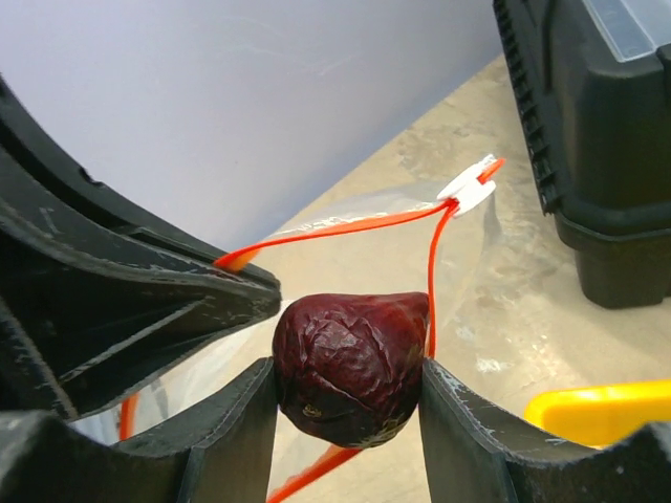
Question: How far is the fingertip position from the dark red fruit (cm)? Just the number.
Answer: 2.4

